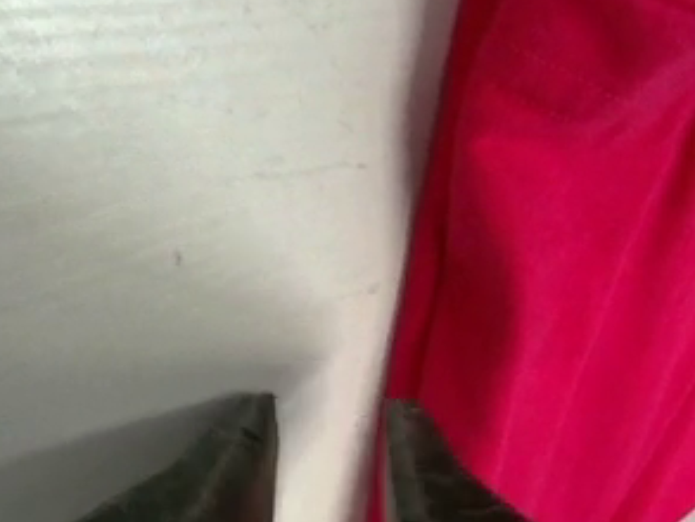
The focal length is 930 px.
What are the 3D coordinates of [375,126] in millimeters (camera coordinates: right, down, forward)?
(4, -19, 138)

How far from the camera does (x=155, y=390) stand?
13.1cm

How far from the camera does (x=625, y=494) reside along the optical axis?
0.257m

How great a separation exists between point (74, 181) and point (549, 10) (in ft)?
0.233

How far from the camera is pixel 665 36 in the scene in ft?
0.460

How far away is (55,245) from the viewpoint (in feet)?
0.358

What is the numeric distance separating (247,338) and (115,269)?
0.094 feet

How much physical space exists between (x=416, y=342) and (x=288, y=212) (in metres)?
0.043

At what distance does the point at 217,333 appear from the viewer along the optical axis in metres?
0.135

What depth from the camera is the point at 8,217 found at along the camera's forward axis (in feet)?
0.339

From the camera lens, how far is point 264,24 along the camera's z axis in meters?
0.116

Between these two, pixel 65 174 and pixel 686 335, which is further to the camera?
pixel 686 335

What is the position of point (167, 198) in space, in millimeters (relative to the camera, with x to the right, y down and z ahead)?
(-22, -8, 117)

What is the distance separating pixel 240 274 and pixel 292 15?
36 mm

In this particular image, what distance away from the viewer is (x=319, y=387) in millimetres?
158

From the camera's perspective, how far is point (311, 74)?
125 mm

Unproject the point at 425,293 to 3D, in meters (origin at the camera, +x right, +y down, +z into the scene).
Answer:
(0.013, 0.006, 0.159)

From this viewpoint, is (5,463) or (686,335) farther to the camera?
(686,335)

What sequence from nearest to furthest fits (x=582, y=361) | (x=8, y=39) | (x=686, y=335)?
(x=8, y=39)
(x=582, y=361)
(x=686, y=335)

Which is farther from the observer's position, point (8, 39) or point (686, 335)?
point (686, 335)

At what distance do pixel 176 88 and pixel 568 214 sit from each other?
7.5cm

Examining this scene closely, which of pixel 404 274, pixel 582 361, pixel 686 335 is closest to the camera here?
pixel 404 274

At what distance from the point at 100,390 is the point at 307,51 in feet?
0.172
